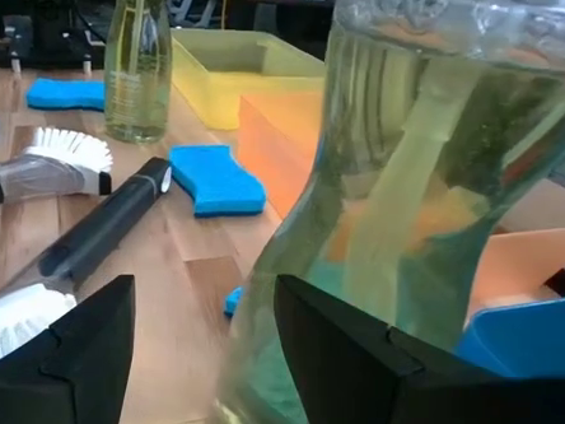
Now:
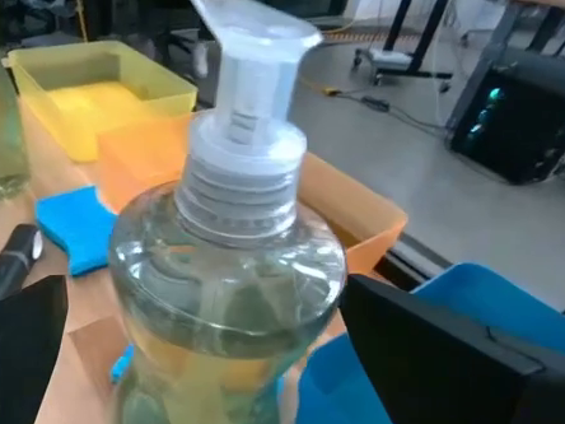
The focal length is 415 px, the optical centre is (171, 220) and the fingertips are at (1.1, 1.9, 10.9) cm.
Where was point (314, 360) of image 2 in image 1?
[484, 320]
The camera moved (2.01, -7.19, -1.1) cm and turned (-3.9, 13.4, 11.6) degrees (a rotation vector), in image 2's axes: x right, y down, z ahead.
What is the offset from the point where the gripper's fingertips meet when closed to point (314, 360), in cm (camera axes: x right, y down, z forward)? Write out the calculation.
In image 1: (484, 320)
Lens distortion: small
With the camera's turn undone = (484, 320) rotated by (3.9, -13.4, -11.6) degrees = (360, 233)
Disparity in y = 233 - 360 = -127 px
Pixels from centre = 233 - 220 = 13 px
Depth = (focal length * move down - pixels from centre * move ahead) / disparity = (415 * (-7.19) - 13 * (-1.1)) / (-127) = (-2983.85 - (-14.3)) / (-127) = -2969.55 / (-127) = 23.4 cm
Right of the camera = (x - centre x) * depth / focal length = (314 - 171) * 23.4 / 415 = 8.1 cm
Down from the camera = (y - centre y) * depth / focal length = (360 - 220) * 23.4 / 415 = 7.9 cm
From the fingertips = (right, down, depth) - fingertips = (8.1, 7.9, 23.4) - (1.1, 1.9, 10.9) = (7.0, 6.0, 12.5) cm
If I closed now, would that point be between the fingertips? no
